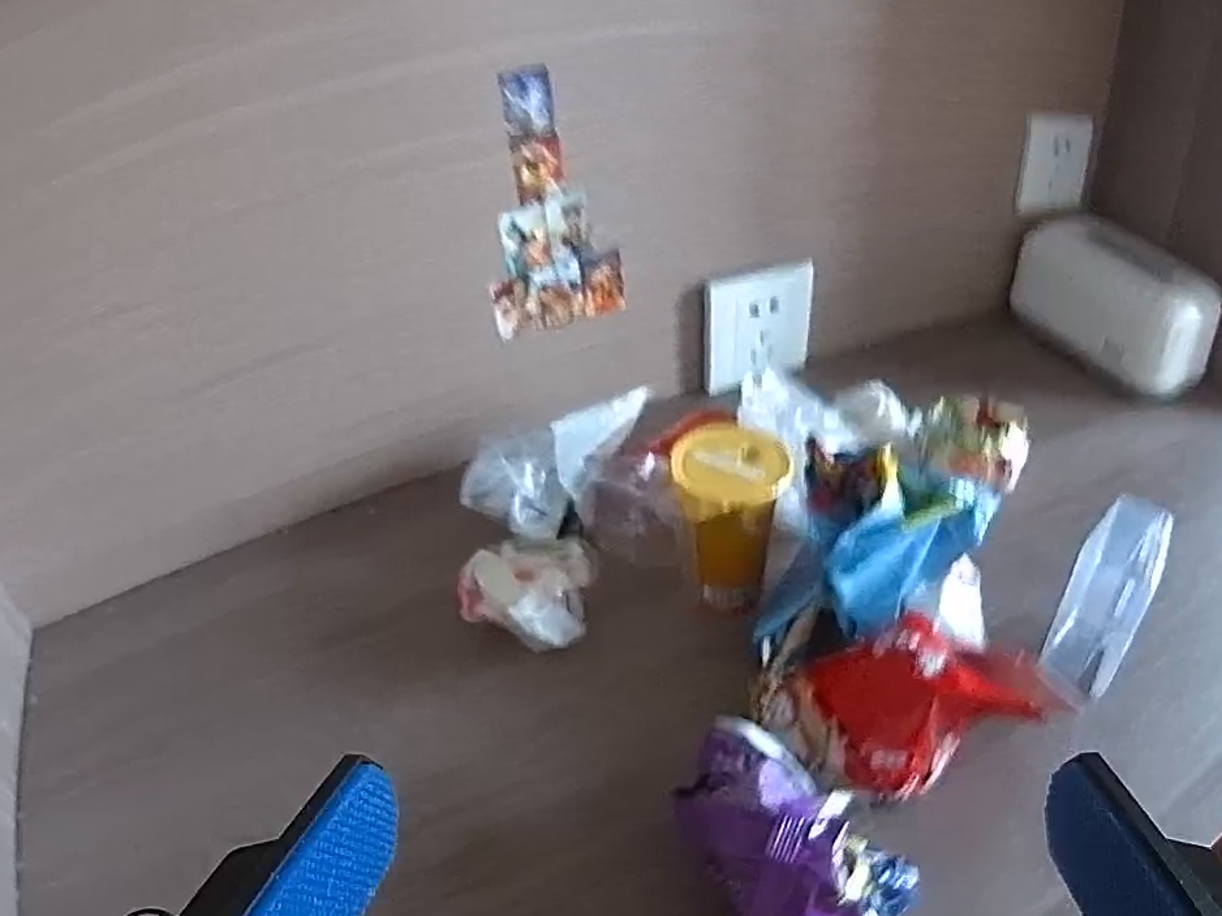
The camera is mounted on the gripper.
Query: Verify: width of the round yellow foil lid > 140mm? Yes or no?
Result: no
